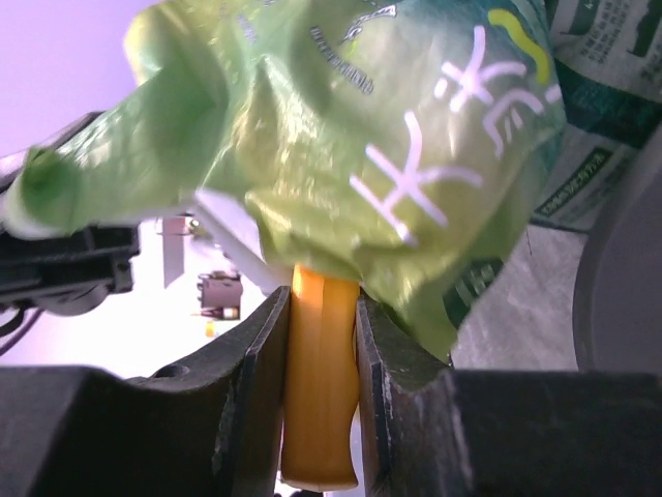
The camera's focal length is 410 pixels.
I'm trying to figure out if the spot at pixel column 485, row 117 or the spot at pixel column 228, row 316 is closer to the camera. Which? The spot at pixel column 485, row 117.
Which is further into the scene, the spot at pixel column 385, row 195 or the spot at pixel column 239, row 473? The spot at pixel column 385, row 195.
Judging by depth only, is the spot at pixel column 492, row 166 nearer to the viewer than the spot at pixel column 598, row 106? Yep.
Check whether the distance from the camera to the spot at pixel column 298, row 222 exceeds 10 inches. Nope.
